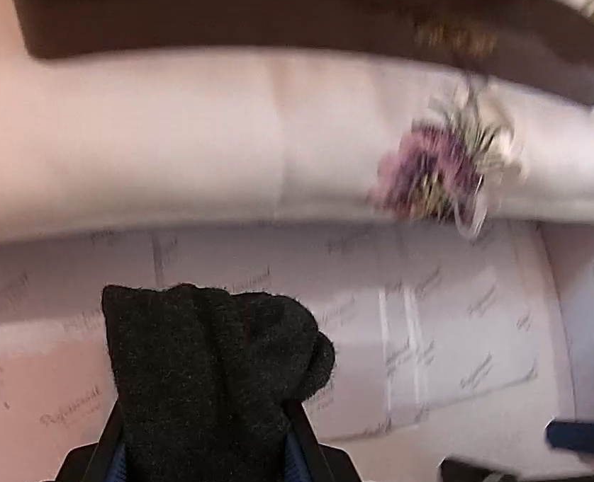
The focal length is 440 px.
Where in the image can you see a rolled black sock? (208,388)
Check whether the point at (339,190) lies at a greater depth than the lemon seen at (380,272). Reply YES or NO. I can't tell, because I don't see any lemon.
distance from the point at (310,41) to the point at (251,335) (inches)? 3.3 inches
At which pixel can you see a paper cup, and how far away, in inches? This photo doesn't show any paper cup.
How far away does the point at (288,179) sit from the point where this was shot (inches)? 5.0 inches
